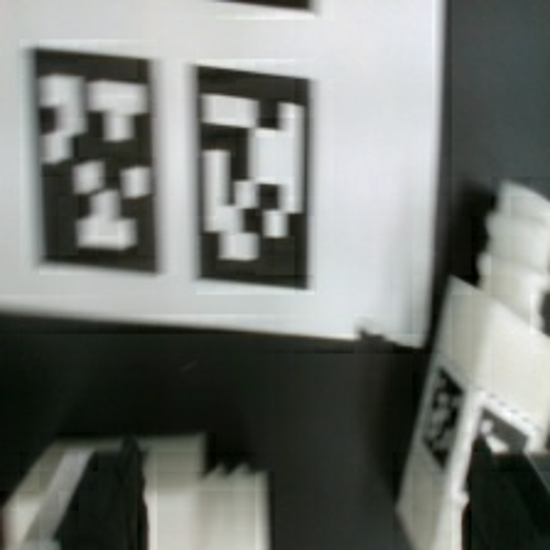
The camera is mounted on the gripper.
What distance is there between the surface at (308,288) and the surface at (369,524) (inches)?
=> ~2.6 inches
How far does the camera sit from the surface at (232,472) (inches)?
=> ~6.1 inches
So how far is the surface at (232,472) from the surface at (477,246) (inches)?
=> ~4.5 inches
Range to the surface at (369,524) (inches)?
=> ~6.6 inches
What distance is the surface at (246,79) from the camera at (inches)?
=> ~5.9 inches
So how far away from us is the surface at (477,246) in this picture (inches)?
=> ~6.3 inches
